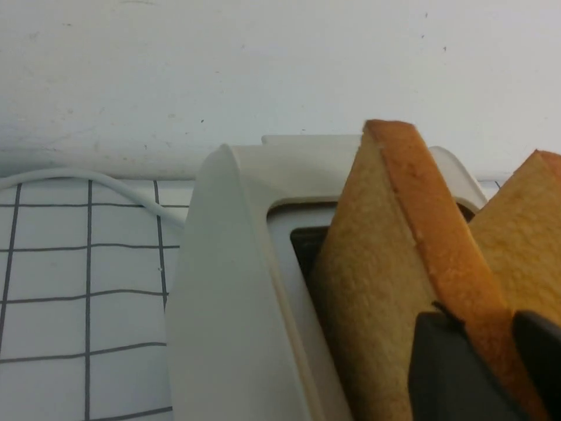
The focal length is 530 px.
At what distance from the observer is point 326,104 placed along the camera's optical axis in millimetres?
416

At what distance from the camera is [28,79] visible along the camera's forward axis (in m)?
0.350

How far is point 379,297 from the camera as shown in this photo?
133 mm

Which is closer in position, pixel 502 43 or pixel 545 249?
pixel 545 249

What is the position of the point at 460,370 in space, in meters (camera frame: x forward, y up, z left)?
(0.091, -0.027, -0.031)

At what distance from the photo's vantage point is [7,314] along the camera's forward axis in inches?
12.34

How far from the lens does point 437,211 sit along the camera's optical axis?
121 mm

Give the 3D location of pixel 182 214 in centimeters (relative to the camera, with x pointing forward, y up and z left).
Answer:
(40.3, -0.3, 7.5)

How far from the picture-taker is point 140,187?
412 mm

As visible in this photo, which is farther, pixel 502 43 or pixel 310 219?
pixel 502 43

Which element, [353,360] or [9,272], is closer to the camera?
[353,360]

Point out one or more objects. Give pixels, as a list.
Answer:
- white cord (55,172)

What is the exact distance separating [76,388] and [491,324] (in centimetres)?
25.6

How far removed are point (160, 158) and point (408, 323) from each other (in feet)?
1.096

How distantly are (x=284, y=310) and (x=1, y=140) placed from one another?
0.313m

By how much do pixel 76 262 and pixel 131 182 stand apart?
0.086 m

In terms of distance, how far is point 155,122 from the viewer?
15.58 inches

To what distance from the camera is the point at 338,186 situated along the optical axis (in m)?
0.205
